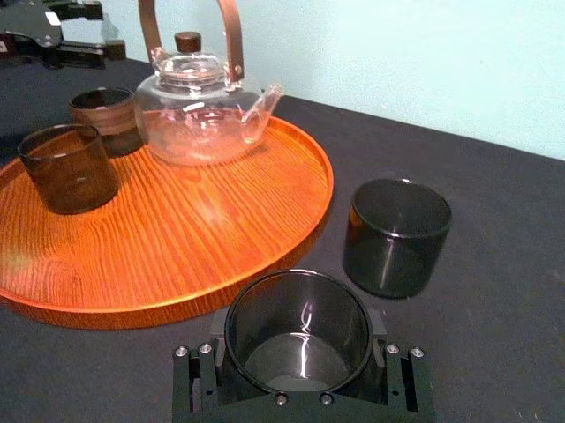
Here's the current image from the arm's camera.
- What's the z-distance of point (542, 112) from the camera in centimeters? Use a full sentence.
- The camera is separated from point (542, 112) by 39.4 cm.
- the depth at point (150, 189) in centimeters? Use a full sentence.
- Seen from the camera, point (150, 189) lies at a depth of 34.6 cm.
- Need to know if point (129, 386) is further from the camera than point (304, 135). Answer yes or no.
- no
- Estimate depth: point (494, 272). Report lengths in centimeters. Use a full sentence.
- From the viewpoint of this photo, point (494, 272) is 26.0 cm away.
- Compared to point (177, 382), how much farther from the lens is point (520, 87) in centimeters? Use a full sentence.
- The extra depth of point (520, 87) over point (177, 382) is 25.2 cm.
